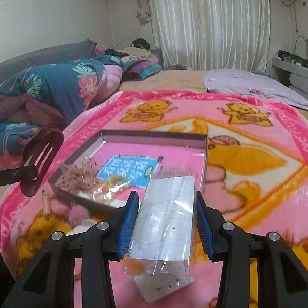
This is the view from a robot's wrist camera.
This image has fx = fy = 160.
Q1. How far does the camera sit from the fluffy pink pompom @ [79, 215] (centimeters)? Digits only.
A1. 22.4

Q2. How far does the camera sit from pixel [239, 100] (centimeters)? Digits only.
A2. 60.3

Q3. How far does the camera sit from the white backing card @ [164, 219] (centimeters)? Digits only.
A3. 9.0

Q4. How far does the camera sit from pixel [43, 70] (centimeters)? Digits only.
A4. 45.0

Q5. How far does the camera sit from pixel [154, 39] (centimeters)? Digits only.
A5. 220.6

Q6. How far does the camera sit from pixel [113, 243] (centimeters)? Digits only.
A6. 6.6

